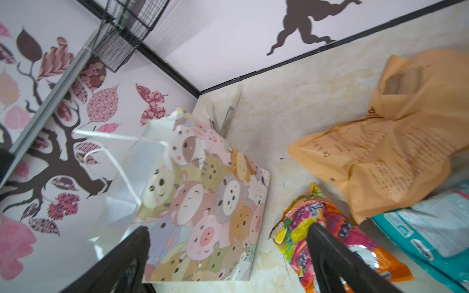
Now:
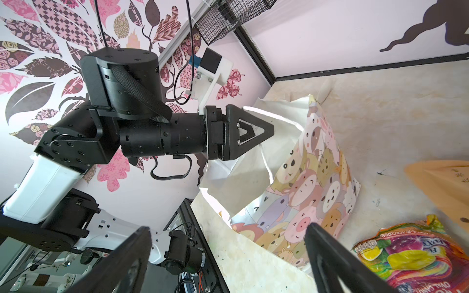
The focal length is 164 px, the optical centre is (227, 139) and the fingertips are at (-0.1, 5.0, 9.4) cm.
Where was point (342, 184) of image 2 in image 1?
[241, 181]
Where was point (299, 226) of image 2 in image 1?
[203, 240]
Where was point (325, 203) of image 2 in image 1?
[224, 206]
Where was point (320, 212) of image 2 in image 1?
[222, 217]
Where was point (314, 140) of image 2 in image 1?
[188, 150]
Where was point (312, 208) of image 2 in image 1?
[211, 217]
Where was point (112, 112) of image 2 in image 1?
out of view
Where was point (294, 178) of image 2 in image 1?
[170, 197]
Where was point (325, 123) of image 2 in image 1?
[201, 131]
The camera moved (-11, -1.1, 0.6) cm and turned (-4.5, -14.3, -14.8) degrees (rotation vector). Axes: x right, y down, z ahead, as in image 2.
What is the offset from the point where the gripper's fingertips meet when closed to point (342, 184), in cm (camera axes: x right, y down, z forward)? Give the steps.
Same point in image 1: (241, 181)
Lens distortion: small
With the camera's turn undone = (241, 181) rotated by (4.5, 14.3, 14.8) degrees = (273, 177)
Parallax in x = 273 - 342 = -69 px
Pixels from centre = 273 - 227 = 46 px
Depth = (focal length * move right - pixels from centre * move ahead) / parallax = (164 * (-11) - 46 * 0.6) / (-69) = (-1804 - 27.6) / (-69) = -1831.6 / (-69) = 26.5 cm
Right of the camera ≈ 18.6 cm
Down from the camera ≈ 6.9 cm
From the fingertips = (right, down, depth) - fingertips = (18.6, 6.9, 26.5) - (-0.1, 5.0, 9.4) = (18.7, 1.9, 17.1) cm
If I closed now, would that point be between the fingertips? no
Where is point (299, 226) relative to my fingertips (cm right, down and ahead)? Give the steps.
Same point in image 1: (203, 240)
Lens distortion: small
With the camera's turn undone = (203, 240) rotated by (4.5, 14.3, 14.8) degrees = (222, 217)
Parallax in x = 222 - 299 = -77 px
Pixels from centre = 222 - 227 = -5 px
Depth = (focal length * move right - pixels from centre * move ahead) / parallax = (164 * (-11) - (-5) * 0.6) / (-77) = (-1804 - (-3)) / (-77) = -1801 / (-77) = 23.4 cm
Right of the camera ≈ 10.2 cm
Down from the camera ≈ 11.8 cm
From the fingertips = (right, down, depth) - fingertips = (10.2, 11.8, 23.4) - (-0.1, 5.0, 9.4) = (10.3, 6.8, 14.0) cm
If I closed now, would that point be between the fingertips? no
